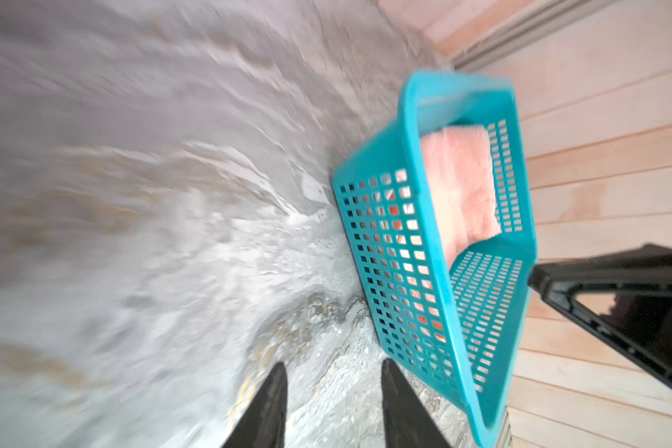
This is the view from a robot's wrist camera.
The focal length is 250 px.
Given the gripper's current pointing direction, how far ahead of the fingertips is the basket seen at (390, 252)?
I'd say 11 cm.
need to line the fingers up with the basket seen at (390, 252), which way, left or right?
Right, no doubt.
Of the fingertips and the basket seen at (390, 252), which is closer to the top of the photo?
The basket seen at (390, 252) is closer to the top edge than the fingertips.
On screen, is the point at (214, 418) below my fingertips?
Yes.
